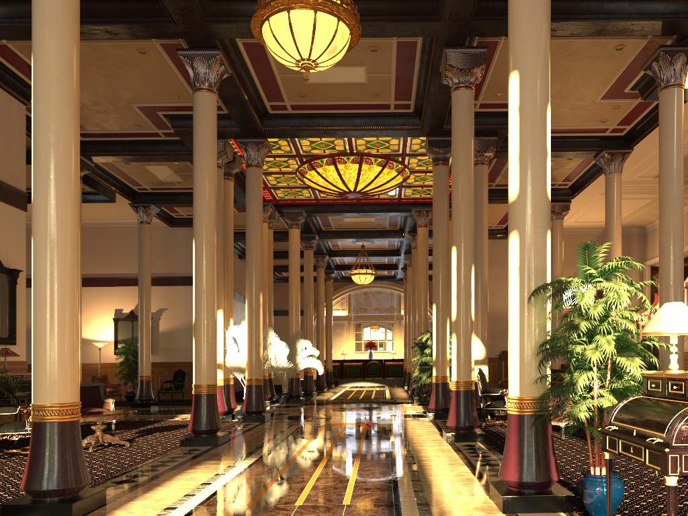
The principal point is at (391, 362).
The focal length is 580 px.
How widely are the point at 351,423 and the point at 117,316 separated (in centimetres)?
1285

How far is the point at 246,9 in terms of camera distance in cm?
797

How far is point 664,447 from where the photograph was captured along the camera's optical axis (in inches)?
118

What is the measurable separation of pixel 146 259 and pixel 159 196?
1832 mm

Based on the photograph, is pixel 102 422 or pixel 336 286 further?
pixel 336 286

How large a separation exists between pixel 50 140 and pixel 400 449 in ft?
17.7

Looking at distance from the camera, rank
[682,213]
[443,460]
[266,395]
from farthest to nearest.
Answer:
[266,395]
[682,213]
[443,460]

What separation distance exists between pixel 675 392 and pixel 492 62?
8.15 meters

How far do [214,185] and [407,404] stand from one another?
9171 mm

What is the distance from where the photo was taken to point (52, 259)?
471 cm

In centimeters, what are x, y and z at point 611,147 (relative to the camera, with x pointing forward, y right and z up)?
(1312, 491, 482)

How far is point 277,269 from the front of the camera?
97.1 ft

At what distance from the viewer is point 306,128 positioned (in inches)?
463

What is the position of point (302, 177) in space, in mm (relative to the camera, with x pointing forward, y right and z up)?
(14971, -2304, 4725)

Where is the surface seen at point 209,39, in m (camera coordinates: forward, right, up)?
(8.41, -2.66, 4.64)

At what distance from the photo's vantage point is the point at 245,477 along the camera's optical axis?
6.28 m

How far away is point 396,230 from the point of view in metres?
21.9

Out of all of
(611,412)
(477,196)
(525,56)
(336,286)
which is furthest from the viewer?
(336,286)

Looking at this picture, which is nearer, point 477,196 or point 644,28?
point 644,28

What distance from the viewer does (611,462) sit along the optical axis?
3806mm

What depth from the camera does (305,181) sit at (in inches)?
595

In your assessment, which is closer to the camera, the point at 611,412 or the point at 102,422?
the point at 611,412

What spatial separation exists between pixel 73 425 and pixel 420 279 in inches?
546
